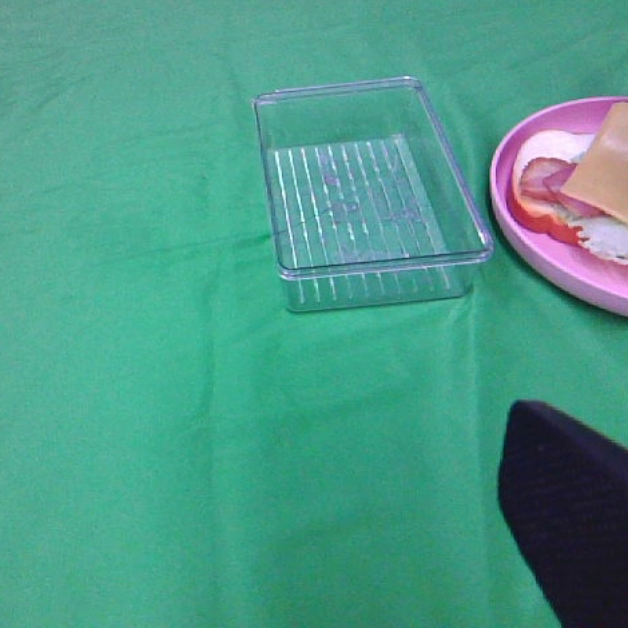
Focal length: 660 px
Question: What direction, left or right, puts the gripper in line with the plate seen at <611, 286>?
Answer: Looks like right.

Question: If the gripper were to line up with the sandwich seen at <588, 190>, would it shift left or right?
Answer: Going by the photo, right.

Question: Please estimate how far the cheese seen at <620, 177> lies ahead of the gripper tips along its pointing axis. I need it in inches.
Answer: Approx. 13 inches.

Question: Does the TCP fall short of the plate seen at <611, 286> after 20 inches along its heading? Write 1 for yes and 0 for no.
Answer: 0

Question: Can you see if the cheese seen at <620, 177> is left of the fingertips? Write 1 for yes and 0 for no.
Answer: 0

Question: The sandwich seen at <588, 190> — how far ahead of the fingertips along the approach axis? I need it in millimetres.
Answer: Estimated 324 millimetres.

